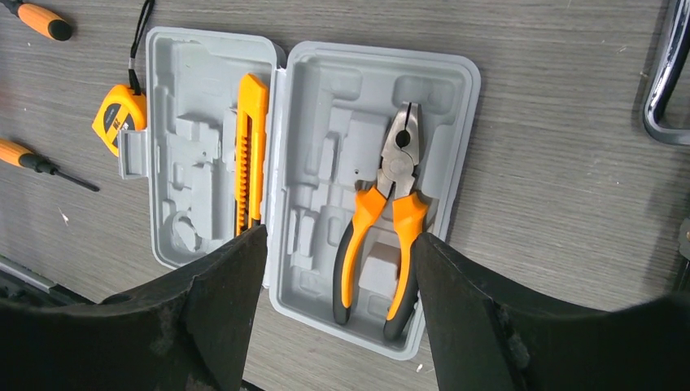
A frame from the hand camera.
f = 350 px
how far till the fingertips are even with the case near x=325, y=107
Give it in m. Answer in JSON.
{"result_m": 0.119}
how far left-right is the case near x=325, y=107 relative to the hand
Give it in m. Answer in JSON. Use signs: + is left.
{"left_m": 0.012}
